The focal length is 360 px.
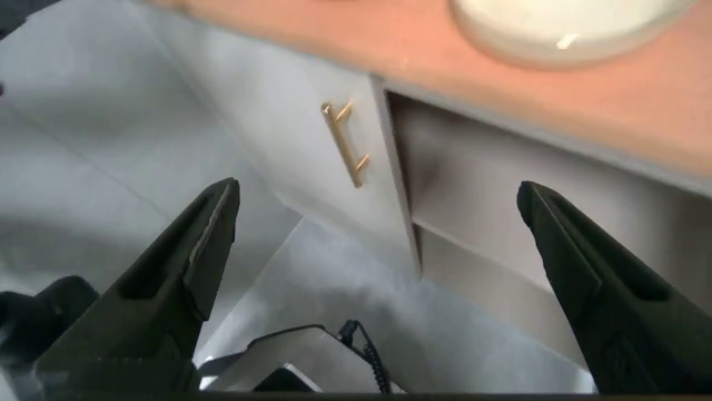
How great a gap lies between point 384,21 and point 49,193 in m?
0.546

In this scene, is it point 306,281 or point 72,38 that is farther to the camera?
point 306,281

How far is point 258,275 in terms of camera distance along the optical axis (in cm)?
106.8

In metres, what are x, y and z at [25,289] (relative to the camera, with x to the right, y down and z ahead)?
(-0.529, 0.144, 0.575)

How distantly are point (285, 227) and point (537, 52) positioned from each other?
0.900 meters

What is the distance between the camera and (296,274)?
106.5cm

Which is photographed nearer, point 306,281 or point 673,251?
point 673,251

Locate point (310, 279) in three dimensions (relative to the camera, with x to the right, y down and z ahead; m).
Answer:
(-0.130, 0.230, 1.045)

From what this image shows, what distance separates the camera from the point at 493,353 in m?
0.823

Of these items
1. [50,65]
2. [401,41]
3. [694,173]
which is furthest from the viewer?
[50,65]

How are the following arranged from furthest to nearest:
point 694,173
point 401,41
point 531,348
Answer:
point 531,348
point 401,41
point 694,173

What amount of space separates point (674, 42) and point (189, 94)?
25.03 inches

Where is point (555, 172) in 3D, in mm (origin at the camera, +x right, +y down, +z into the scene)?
(332, -44, 604)

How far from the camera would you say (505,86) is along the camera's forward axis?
0.808ft

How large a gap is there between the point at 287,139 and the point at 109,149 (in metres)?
0.297

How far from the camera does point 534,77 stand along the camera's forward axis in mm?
246

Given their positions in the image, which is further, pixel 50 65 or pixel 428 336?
pixel 428 336

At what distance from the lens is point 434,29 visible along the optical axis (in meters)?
0.298

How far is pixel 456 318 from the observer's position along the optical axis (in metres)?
0.882

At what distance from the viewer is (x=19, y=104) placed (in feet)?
1.536

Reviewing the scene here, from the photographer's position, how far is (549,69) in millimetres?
253

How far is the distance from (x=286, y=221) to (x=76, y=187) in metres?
0.554

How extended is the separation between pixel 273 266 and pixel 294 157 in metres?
0.615
